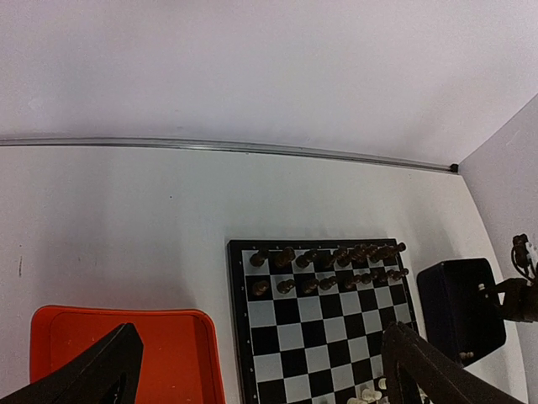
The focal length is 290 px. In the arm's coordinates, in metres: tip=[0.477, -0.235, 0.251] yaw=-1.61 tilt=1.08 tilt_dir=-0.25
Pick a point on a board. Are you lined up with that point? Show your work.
Board: at (308, 348)
Spot straight below the gripper: (185, 357)
Offset right in the image: about 0.144 m
Offset up in the image: about 0.015 m
Image right, in the arm's axes = (cos(yaw), sin(yaw)) = (cos(-1.61), sin(-1.61)) = (-0.039, -0.999)
Image up, in the arm's axes = (-sin(yaw), cos(yaw)) = (0.999, -0.039)
Move = offset right * image right + offset up * image up = 0.144 * (-0.039, -0.999) + 0.015 * (0.999, -0.039) = (0.009, -0.144) m
New position = tip + move = (0.477, -0.235) + (0.009, -0.144) = (0.486, -0.379) m
Length of the move = sqrt(0.009^2 + (-0.144)^2) = 0.144 m
Lined up (within 0.02 m)? 0.144 >= 0.02, so no
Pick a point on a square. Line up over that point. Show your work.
Square: at (290, 334)
Spot straight below the gripper: (185, 357)
Offset right in the image: about 0.119 m
Offset up in the image: about 0.033 m
Image right, in the arm's axes = (cos(yaw), sin(yaw)) = (cos(-1.61), sin(-1.61)) = (-0.039, -0.999)
Image up, in the arm's axes = (-sin(yaw), cos(yaw)) = (0.999, -0.039)
Move = offset right * image right + offset up * image up = 0.119 * (-0.039, -0.999) + 0.033 * (0.999, -0.039) = (0.028, -0.120) m
New position = tip + move = (0.477, -0.235) + (0.028, -0.120) = (0.505, -0.355) m
Length of the move = sqrt(0.028^2 + (-0.120)^2) = 0.123 m
Already lined up (within 0.02 m)? 0.123 >= 0.02, so no
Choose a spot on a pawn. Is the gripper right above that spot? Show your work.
Pawn: at (284, 286)
Spot straight below the gripper: (185, 357)
Offset right in the image: about 0.106 m
Offset up in the image: about 0.088 m
Image right, in the arm's axes = (cos(yaw), sin(yaw)) = (cos(-1.61), sin(-1.61)) = (-0.039, -0.999)
Image up, in the arm's axes = (-sin(yaw), cos(yaw)) = (0.999, -0.039)
Move = offset right * image right + offset up * image up = 0.106 * (-0.039, -0.999) + 0.088 * (0.999, -0.039) = (0.084, -0.109) m
New position = tip + move = (0.477, -0.235) + (0.084, -0.109) = (0.561, -0.344) m
Length of the move = sqrt(0.084^2 + (-0.109)^2) = 0.138 m
Lined up (within 0.02 m)? 0.138 >= 0.02, so no
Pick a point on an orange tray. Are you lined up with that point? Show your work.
Orange tray: at (180, 372)
Spot straight below the gripper: (185, 357)
Offset right in the image: about -0.004 m
Offset up in the image: about -0.018 m
Image right, in the arm's axes = (cos(yaw), sin(yaw)) = (cos(-1.61), sin(-1.61)) = (-0.039, -0.999)
Image up, in the arm's axes = (-sin(yaw), cos(yaw)) = (0.999, -0.039)
Move = offset right * image right + offset up * image up = -0.004 * (-0.039, -0.999) + (-0.018) * (0.999, -0.039) = (-0.018, 0.005) m
New position = tip + move = (0.477, -0.235) + (-0.018, 0.005) = (0.459, -0.230) m
Length of the move = sqrt((-0.018)^2 + 0.005^2) = 0.019 m
Lined up (within 0.02 m)? 0.019 < 0.02, so yes
